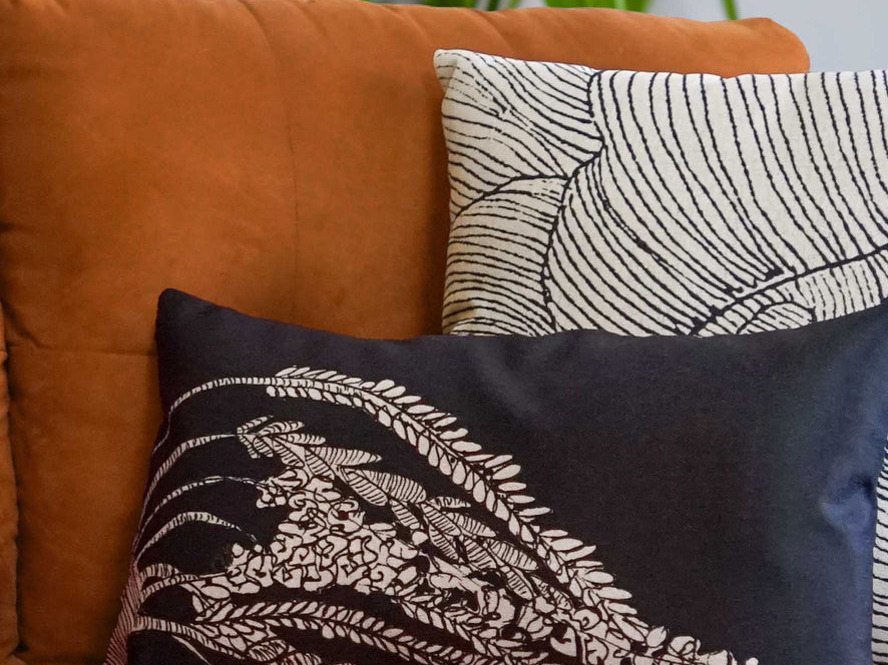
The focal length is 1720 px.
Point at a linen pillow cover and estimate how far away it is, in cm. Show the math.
Pixel: (496, 580)
Endpoints: (135, 538), (869, 544)
Size in pixels = sqrt((869 - 135)**2 + (544 - 538)**2) = 734 px
Real size ~ 46.5 cm
Distance = focal length * real size / size in pixels = 1720 * 46.5 / 734 = 109.0 cm
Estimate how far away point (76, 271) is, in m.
1.277
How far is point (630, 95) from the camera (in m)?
1.283
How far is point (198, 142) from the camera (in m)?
1.302
